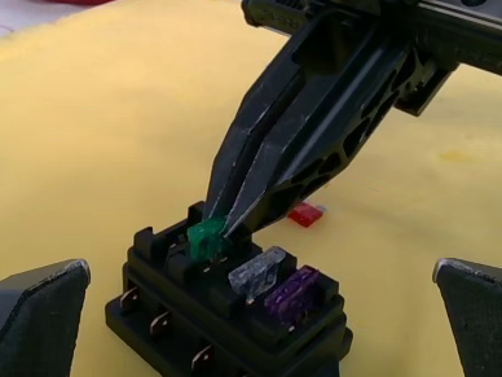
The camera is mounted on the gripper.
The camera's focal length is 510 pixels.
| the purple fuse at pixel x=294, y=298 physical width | 0.4 inches |
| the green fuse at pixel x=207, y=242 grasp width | 0.4 inches |
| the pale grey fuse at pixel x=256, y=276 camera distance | 5.6 inches |
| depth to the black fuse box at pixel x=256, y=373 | 5.3 inches |
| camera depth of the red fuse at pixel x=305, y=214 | 8.7 inches |
